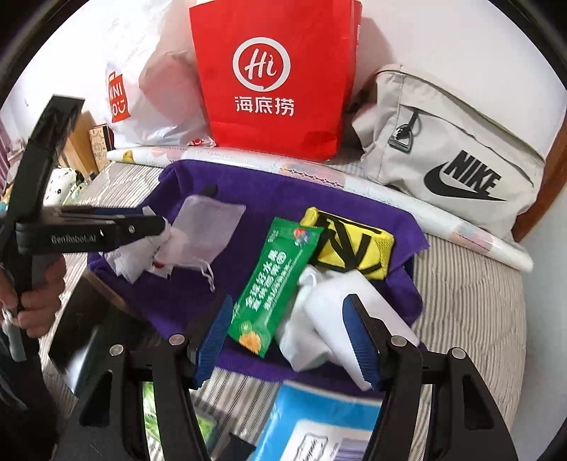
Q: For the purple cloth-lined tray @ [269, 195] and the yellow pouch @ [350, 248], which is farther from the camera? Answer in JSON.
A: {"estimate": "purple cloth-lined tray"}
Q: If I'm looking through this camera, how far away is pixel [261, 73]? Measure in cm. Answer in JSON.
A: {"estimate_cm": 23.1}
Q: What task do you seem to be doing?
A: I seem to be picking up or sorting packets and crumpled items in a cloth-lined container.
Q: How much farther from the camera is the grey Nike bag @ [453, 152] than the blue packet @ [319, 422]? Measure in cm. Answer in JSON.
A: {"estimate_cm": 9.8}
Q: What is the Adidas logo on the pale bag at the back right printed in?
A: It's a Nike logo, printed in black.
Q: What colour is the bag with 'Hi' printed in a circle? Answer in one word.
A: Red
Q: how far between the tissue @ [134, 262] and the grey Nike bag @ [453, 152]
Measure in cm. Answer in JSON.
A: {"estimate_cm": 40.6}
